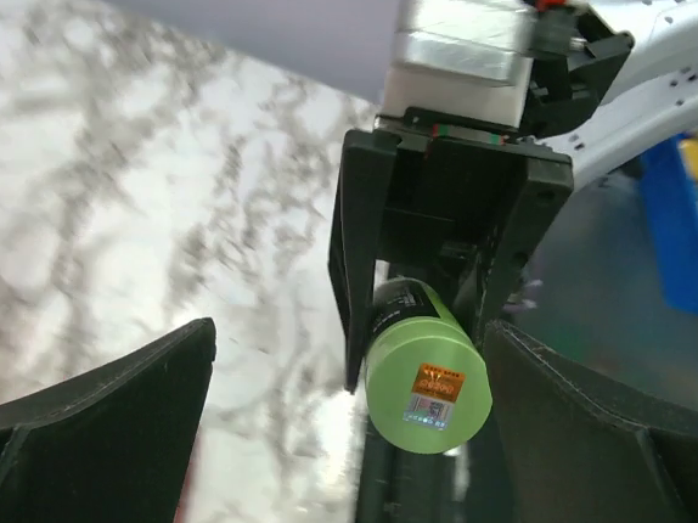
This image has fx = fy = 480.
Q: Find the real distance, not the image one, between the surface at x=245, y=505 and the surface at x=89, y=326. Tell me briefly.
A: 20.4 cm or so.
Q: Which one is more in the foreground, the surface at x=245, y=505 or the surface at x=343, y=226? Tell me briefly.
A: Closer: the surface at x=343, y=226
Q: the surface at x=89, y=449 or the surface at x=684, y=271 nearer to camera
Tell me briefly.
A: The surface at x=89, y=449.
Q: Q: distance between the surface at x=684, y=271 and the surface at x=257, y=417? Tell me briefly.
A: Somewhere around 59.4 cm.
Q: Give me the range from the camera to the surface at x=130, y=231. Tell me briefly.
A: About 48.2 cm.
